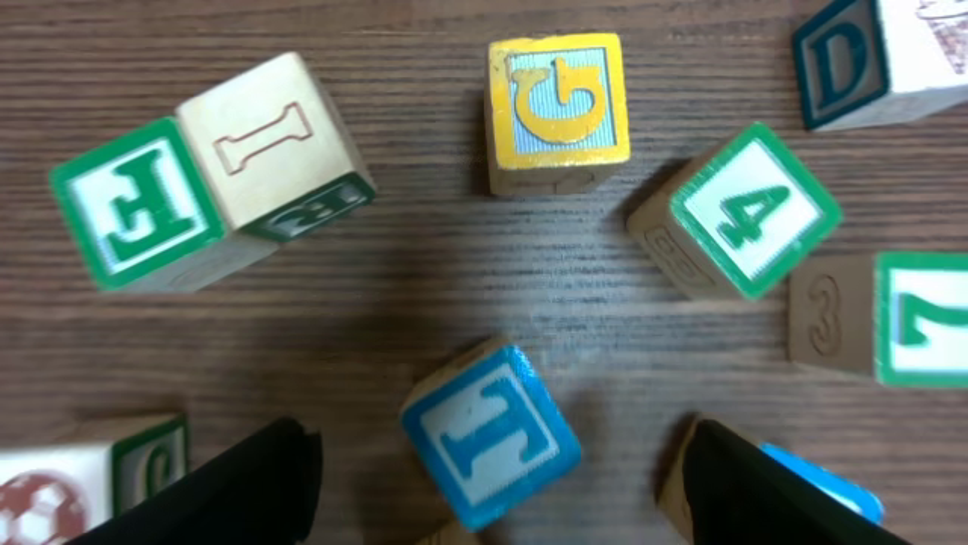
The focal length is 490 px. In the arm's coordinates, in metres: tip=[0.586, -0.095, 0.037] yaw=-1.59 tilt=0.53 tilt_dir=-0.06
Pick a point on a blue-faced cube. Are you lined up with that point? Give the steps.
Blue-faced cube: pixel (495, 441)
Going straight down, the gripper lands at: (479, 437)
Offset right in the image: about 0.003 m
Offset up in the image: about -0.001 m
Image right, in the arm's axes = (cos(yaw), sin(yaw)) = (cos(-1.59), sin(-1.59)) = (-0.019, -1.000)
Image up, in the arm's axes = (-sin(yaw), cos(yaw)) = (1.000, -0.019)
Move = offset right * image right + offset up * image up = 0.003 * (-0.019, -1.000) + (-0.001) * (1.000, -0.019) = (-0.001, -0.003) m
Goal = tip + move = (0.586, -0.095) + (-0.001, -0.003) = (0.585, -0.098) m
Distance to move = sqrt((-0.001)^2 + (-0.003)^2) = 0.003 m
Lined up (within 0.02 m)? 0.003 < 0.02, so yes
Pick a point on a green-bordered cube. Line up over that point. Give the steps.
Green-bordered cube: pixel (879, 303)
Going straight down, the gripper lands at: (479, 437)
Offset right in the image: about 0.087 m
Offset up in the image: about 0.029 m
Image right, in the arm's axes = (cos(yaw), sin(yaw)) = (cos(-1.59), sin(-1.59)) = (-0.019, -1.000)
Image up, in the arm's axes = (-sin(yaw), cos(yaw)) = (1.000, -0.019)
Move = offset right * image right + offset up * image up = 0.087 * (-0.019, -1.000) + 0.029 * (1.000, -0.019) = (0.027, -0.088) m
Goal = tip + move = (0.586, -0.095) + (0.027, -0.088) = (0.613, -0.183) m
Distance to move = sqrt(0.027^2 + (-0.088)^2) = 0.092 m
Lined up before the move (within 0.02 m)? 0.092 >= 0.02, so no
